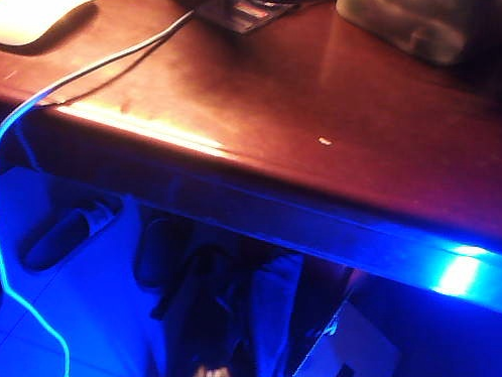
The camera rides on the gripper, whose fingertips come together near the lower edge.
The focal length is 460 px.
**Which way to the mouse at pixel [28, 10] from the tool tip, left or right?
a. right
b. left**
b

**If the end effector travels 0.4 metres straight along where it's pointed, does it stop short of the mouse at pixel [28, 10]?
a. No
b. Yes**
a

